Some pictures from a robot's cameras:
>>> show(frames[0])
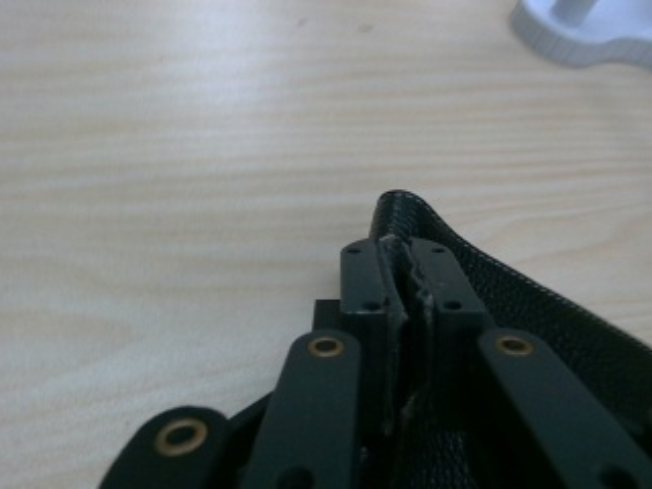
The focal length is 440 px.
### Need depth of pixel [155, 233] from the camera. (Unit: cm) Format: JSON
{"value_cm": 14.8}

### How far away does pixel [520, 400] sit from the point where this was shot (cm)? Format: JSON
{"value_cm": 5.7}

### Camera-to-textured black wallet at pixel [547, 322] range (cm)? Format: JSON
{"value_cm": 12.7}

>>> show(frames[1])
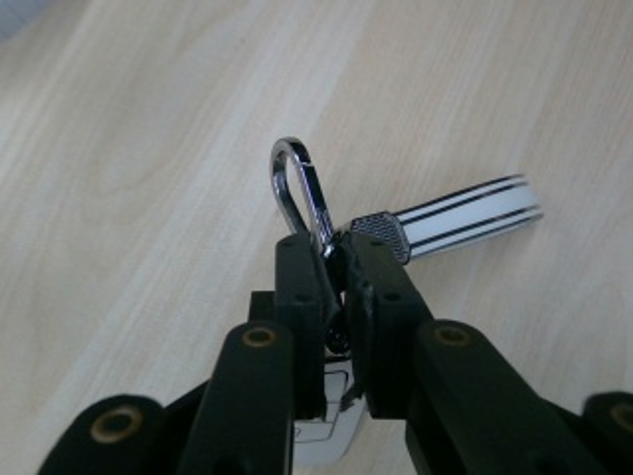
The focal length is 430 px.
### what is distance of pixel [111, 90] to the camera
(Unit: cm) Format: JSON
{"value_cm": 18.0}

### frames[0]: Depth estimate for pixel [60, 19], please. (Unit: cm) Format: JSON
{"value_cm": 19.4}

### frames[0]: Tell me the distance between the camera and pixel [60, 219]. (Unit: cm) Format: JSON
{"value_cm": 14.6}

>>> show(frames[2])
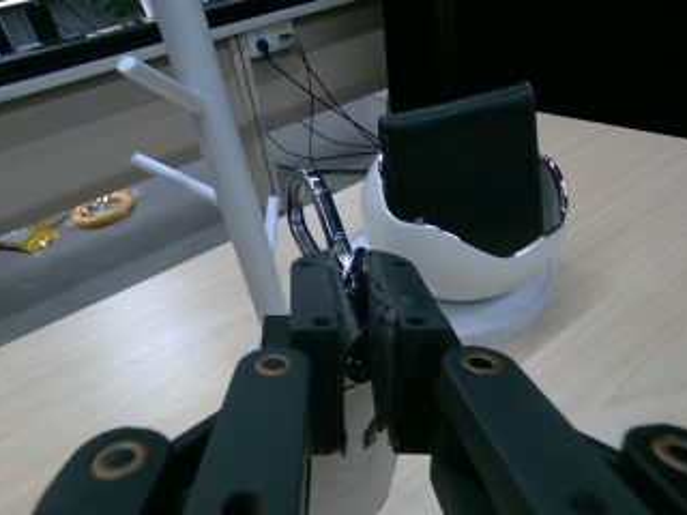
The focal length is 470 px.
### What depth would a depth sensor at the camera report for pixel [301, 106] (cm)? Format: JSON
{"value_cm": 170.5}

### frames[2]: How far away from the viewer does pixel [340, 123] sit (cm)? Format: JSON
{"value_cm": 218.2}

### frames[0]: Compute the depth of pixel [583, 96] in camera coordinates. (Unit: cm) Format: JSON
{"value_cm": 23.2}

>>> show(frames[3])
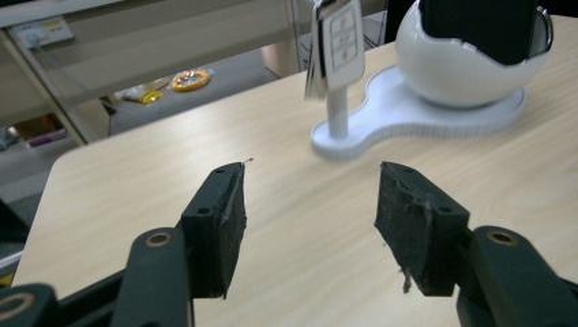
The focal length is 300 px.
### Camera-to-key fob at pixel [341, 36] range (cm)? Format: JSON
{"value_cm": 24.0}

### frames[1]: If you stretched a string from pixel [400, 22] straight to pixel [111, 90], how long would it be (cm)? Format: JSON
{"value_cm": 12.7}

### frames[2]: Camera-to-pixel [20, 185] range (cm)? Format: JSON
{"value_cm": 130.0}

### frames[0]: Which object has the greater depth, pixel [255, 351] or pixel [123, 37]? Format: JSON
{"value": "pixel [123, 37]"}

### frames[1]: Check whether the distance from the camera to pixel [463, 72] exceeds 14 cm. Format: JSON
{"value": true}

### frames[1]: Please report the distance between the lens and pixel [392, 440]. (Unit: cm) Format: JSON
{"value_cm": 15.6}

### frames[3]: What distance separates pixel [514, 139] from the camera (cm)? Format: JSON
{"value_cm": 28.1}

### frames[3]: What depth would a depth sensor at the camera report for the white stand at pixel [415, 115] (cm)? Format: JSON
{"value_cm": 31.1}

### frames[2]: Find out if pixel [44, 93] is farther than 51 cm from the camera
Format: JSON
{"value": true}

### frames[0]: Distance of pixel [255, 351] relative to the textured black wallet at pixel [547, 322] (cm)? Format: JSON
{"value_cm": 8.7}

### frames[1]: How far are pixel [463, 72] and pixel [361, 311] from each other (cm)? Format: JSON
{"value_cm": 13.4}

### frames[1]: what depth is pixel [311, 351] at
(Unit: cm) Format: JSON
{"value_cm": 7.8}

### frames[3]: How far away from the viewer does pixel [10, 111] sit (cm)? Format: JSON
{"value_cm": 129.7}

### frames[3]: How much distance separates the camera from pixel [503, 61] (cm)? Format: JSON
{"value_cm": 28.4}

